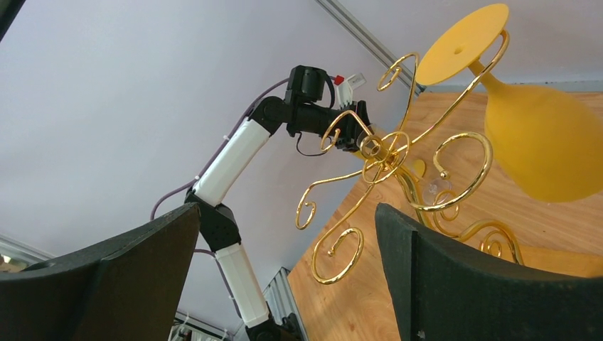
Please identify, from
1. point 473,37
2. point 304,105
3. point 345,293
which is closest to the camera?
point 473,37

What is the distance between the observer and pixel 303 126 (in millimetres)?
609

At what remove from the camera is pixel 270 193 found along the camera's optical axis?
3.080 feet

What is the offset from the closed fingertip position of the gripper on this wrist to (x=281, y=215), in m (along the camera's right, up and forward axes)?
(-0.049, -0.128, 0.816)

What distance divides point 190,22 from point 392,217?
2.699ft

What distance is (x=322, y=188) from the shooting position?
97.5 centimetres

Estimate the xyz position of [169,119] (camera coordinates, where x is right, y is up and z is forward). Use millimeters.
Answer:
(-347, 132, 820)

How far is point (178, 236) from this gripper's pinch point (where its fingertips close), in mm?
51

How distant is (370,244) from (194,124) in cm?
55.7

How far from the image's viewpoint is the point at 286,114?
0.584 meters

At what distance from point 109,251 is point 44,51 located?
88.8cm

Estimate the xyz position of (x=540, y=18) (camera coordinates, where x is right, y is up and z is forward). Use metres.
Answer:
(0.380, 0.236, 0.477)

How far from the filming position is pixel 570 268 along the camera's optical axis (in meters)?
0.369

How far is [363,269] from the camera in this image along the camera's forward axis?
0.695 m

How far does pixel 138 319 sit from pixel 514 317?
0.320 feet

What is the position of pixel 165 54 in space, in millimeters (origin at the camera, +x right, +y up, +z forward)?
(-342, 293, 779)

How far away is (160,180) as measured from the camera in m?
0.852

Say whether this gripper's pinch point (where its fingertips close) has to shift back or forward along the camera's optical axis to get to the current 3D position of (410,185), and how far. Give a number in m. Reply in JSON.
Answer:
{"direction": "forward", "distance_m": 0.139}

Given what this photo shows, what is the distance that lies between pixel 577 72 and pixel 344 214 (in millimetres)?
586

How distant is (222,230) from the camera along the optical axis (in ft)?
1.910

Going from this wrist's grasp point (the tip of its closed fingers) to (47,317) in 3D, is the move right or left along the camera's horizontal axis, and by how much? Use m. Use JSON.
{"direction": "left", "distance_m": 0.043}

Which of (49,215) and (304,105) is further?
(49,215)

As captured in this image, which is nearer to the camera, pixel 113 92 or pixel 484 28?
pixel 484 28

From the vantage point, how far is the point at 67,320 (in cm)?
6.5

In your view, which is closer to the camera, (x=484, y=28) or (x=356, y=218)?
(x=484, y=28)

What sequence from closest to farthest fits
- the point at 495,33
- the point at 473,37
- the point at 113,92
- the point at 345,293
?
the point at 495,33
the point at 473,37
the point at 345,293
the point at 113,92

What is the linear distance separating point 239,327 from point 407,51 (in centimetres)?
100.9
